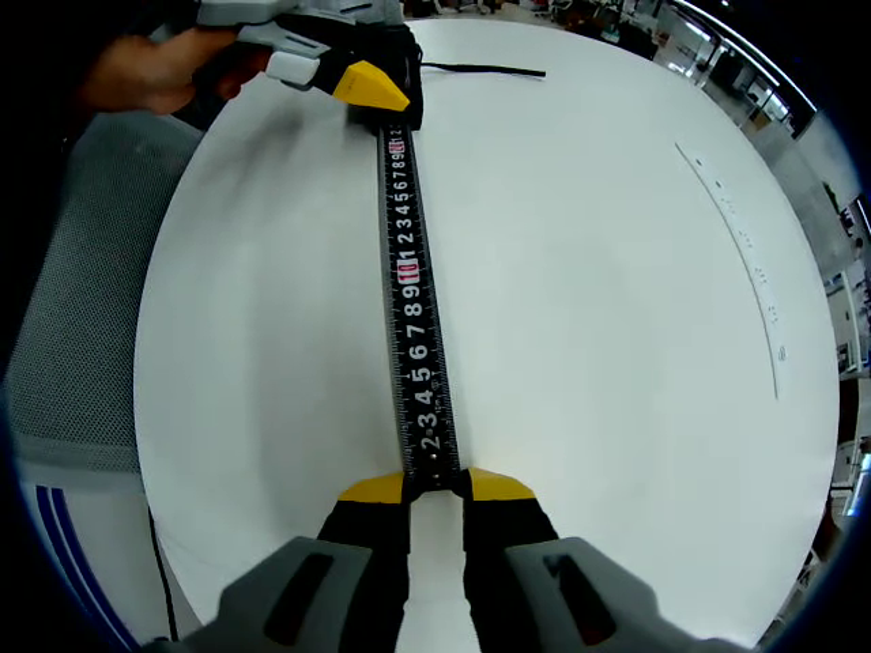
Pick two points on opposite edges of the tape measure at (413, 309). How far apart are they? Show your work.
Real size: about 2.3 cm
Edge pixels: (386, 313), (436, 306)
Apparent size = sqrt((436 - 386)^2 + (313 - 306)^2) = 50 px
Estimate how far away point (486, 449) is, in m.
0.13
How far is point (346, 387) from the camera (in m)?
0.14
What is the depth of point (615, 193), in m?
0.16
